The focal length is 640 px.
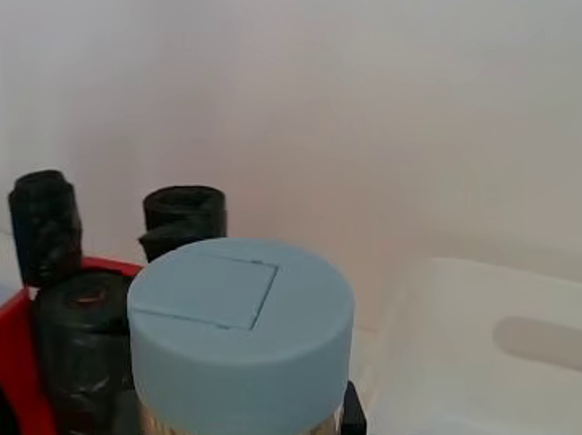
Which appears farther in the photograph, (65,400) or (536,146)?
(536,146)

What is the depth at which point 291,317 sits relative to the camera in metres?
0.13

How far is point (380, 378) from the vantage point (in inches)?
13.43

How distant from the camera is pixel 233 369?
0.379 ft

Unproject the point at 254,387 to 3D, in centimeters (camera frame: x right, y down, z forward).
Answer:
(-0.7, 3.2, 11.7)

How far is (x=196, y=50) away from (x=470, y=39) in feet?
0.64

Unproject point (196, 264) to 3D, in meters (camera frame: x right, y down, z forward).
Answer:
(-0.021, 0.010, 0.141)

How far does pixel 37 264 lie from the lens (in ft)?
1.22

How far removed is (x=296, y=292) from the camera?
0.442 ft

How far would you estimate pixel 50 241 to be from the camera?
0.37m

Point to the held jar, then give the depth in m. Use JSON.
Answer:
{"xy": [241, 381], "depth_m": 0.116}

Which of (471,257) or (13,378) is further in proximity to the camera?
(471,257)

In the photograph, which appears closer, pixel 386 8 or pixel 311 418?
pixel 311 418

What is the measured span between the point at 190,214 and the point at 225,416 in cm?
22.7

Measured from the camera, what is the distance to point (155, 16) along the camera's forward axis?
0.48 meters

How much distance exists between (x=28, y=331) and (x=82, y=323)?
192mm

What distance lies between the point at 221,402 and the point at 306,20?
36.8cm

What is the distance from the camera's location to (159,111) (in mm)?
509
